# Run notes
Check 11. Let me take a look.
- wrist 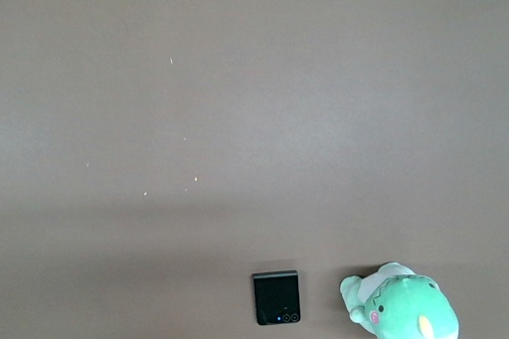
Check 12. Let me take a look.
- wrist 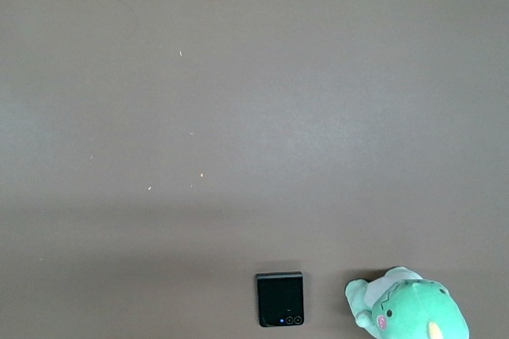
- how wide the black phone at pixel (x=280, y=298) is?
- Close to 7.0 cm.
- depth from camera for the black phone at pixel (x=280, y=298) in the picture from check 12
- That's 59.0 cm.
